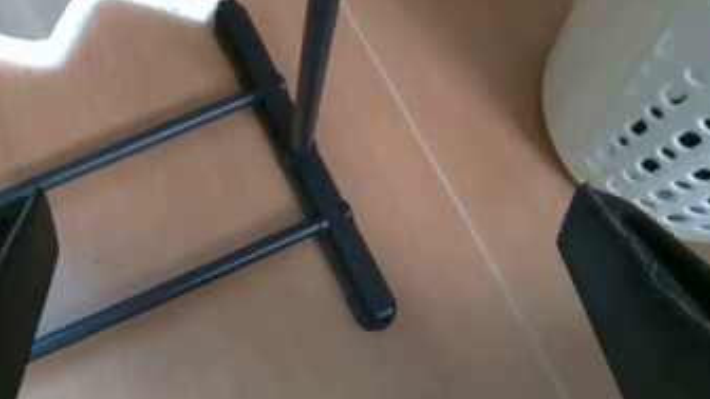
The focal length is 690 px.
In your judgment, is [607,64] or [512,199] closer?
[607,64]

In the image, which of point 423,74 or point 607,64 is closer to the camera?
point 607,64

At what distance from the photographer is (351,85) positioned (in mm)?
773

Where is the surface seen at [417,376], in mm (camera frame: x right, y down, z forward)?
(57, 172, 672)

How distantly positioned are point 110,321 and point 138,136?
196mm

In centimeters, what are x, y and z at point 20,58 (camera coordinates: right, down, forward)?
(-36.8, -15.6, 72.1)

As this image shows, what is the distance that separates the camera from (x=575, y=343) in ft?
2.32

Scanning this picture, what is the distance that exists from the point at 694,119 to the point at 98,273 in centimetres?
53.0

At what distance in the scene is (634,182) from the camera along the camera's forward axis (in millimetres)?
663

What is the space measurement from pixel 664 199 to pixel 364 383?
0.32m

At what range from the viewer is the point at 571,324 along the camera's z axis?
2.340 feet

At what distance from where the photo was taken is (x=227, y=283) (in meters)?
0.67

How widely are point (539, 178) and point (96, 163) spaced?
46.6cm

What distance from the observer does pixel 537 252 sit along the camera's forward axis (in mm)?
736

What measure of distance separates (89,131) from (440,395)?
448 millimetres

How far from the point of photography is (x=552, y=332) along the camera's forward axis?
70.9 cm

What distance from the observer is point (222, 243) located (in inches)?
27.01

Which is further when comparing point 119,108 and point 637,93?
point 119,108

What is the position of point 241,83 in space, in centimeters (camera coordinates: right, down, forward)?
(-12.5, -12.6, 74.5)

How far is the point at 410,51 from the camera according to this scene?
2.618 feet

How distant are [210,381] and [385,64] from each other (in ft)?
1.29
